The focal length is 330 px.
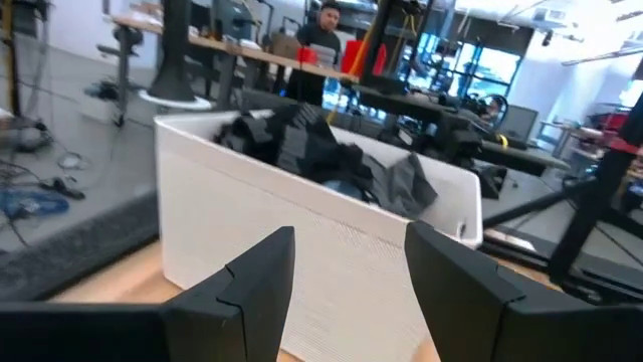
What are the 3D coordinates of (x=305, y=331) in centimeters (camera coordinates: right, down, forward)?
(-2.0, 16.0, 35.2)

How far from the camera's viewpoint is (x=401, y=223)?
265 mm

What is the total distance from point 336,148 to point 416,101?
965 mm

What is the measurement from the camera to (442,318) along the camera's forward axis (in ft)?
0.272

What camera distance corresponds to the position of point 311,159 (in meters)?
0.371

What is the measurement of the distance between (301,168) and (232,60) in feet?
8.994

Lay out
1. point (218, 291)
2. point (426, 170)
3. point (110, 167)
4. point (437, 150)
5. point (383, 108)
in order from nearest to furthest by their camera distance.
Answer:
point (218, 291) < point (426, 170) < point (437, 150) < point (383, 108) < point (110, 167)

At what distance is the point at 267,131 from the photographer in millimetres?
405

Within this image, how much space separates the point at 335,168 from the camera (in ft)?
1.255

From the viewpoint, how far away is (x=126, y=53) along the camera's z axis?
10.411 ft

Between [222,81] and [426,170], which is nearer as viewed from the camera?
[426,170]

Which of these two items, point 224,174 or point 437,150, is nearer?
point 224,174

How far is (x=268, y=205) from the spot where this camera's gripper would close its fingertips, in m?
0.219

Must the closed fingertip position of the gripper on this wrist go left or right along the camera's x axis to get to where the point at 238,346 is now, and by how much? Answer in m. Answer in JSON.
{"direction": "left", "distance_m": 0.025}

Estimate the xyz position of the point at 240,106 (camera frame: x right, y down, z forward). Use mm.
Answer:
(-749, -701, 2916)

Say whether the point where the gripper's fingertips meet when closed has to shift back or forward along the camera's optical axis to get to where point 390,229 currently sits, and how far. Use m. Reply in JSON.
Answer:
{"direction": "forward", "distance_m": 0.161}

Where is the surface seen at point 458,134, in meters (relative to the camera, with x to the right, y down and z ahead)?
(0.256, -0.095, 0.617)

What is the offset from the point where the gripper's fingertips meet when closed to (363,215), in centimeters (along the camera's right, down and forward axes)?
(2.3, 0.8, 16.8)

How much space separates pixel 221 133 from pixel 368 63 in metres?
0.920

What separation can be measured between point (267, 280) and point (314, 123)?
369 mm

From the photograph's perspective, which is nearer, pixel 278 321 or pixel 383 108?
pixel 278 321

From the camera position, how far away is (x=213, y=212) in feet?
1.169

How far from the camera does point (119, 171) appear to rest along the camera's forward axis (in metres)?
2.423

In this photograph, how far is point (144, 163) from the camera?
2637 millimetres

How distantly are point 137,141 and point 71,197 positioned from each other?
4.085 feet

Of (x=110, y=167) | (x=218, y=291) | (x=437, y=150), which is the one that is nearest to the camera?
(x=218, y=291)

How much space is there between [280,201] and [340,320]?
134 millimetres
